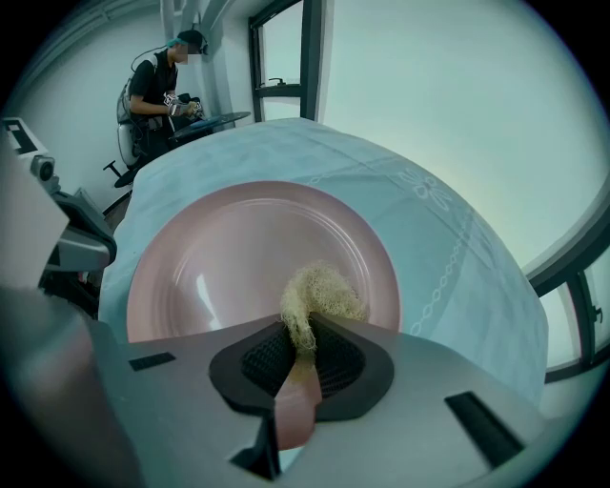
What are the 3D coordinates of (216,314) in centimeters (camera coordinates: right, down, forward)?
(-8.6, 7.3, 12.2)

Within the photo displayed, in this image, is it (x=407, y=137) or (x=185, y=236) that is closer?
(x=185, y=236)

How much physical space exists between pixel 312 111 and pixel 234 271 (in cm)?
110.1

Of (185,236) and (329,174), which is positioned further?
(329,174)

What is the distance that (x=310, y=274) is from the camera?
12.5 cm

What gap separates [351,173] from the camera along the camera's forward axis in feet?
0.876

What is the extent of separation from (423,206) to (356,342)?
29.4 cm

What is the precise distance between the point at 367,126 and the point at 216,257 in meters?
0.891

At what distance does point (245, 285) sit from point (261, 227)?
72mm

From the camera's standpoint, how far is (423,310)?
12.6 cm

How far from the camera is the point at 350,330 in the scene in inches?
2.90

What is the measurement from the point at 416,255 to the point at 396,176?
0.699 feet

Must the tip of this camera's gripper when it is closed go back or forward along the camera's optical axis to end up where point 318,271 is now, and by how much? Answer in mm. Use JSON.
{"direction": "forward", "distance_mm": 20}

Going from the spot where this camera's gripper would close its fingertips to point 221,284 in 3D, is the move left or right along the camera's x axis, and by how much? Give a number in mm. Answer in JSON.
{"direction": "left", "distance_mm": 80}

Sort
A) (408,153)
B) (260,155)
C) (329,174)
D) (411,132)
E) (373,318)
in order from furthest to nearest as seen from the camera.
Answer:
1. (408,153)
2. (411,132)
3. (260,155)
4. (329,174)
5. (373,318)

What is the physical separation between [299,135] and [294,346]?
0.515 meters

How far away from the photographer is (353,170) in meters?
0.277

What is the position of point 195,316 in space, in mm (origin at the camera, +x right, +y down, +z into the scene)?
(-109, 78, 116)

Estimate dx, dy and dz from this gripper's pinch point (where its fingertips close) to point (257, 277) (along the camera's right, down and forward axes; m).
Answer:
(-0.041, -0.014, 0.038)

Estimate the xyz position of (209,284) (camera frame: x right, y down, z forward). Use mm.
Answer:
(-102, 48, 137)

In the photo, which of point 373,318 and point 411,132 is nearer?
point 373,318

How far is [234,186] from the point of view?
0.554 ft

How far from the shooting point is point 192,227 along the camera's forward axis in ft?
0.503

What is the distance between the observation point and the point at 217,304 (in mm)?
127

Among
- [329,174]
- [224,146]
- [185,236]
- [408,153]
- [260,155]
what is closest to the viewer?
[185,236]

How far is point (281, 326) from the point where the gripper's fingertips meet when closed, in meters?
0.021

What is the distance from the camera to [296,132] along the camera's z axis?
42.9 cm
